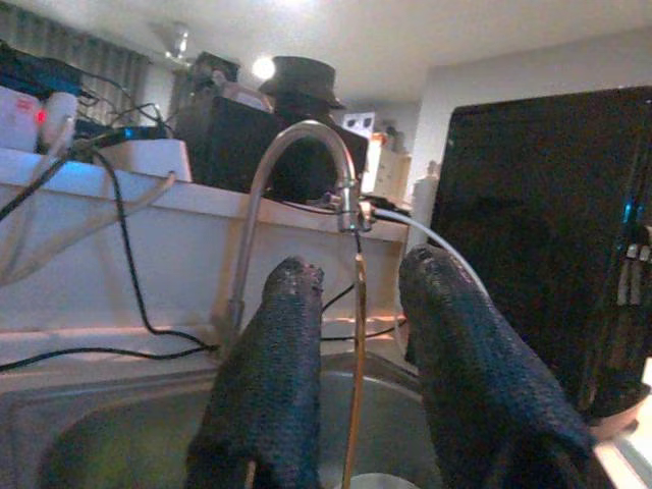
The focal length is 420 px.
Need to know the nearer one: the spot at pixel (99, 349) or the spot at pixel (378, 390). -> spot at pixel (99, 349)
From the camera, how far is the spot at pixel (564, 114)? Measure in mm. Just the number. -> 537
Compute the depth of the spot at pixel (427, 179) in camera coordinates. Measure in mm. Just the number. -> 701
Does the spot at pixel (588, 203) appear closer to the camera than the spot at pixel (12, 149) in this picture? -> Nope.
